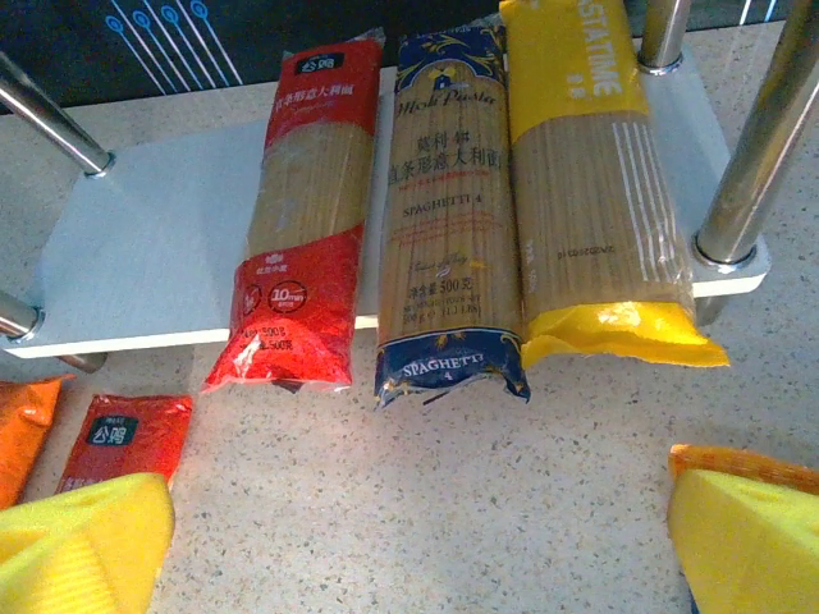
Operator: To get the yellow spaghetti pack located at [604, 252] sliding away from the shelved red spaghetti pack located at [297, 280], which side of it do I hit, right or left, camera view?
Robot: Left.
Operator: Someone faces the lens and wants the yellow spaghetti pack located at [604, 252]. Starting from the shelved red spaghetti pack located at [297, 280], which way should they reach, their right or left?
Robot: Left.
